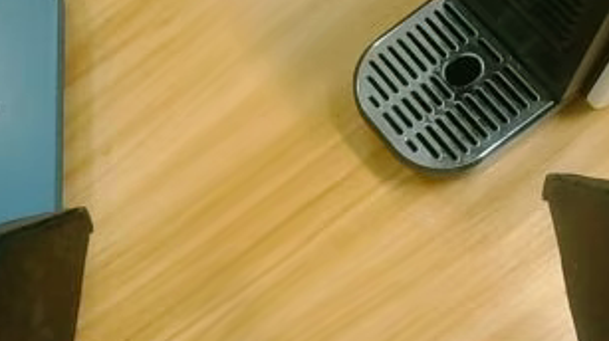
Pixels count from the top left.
Question: Can I get the width of the drip tray at [441, 92]?
Answer: 7 cm

